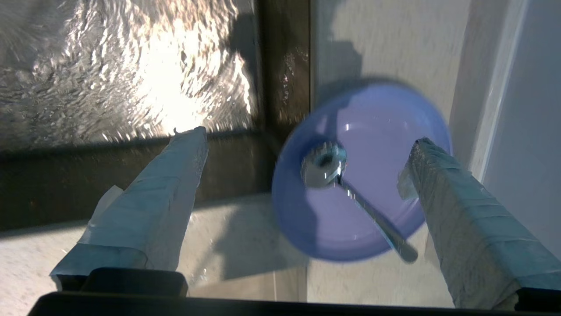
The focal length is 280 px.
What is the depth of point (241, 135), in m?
0.481
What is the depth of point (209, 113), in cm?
47.5
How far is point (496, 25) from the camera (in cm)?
27.7
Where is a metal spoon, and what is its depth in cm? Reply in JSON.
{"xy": [324, 163], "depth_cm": 29.2}
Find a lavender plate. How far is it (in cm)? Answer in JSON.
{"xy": [380, 116], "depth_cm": 30.0}
